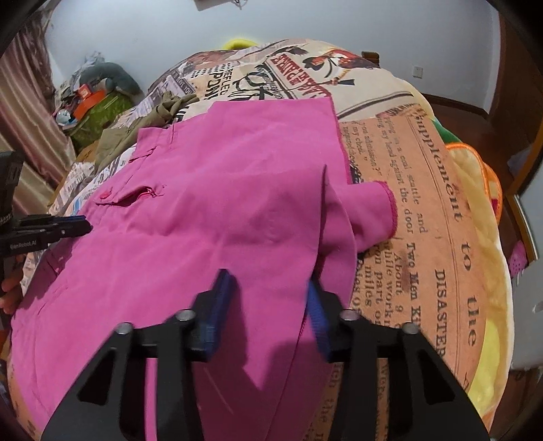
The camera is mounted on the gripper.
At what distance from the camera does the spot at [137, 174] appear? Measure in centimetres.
That's 22.9 cm.
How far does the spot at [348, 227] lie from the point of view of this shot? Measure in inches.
I'd say 4.0 in.
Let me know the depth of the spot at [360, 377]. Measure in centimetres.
4.5 cm, roughly.
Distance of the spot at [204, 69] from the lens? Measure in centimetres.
About 46.2 cm.
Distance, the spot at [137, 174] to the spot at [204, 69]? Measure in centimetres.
The distance is about 45.0 cm.
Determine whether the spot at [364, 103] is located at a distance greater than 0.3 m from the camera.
Nope
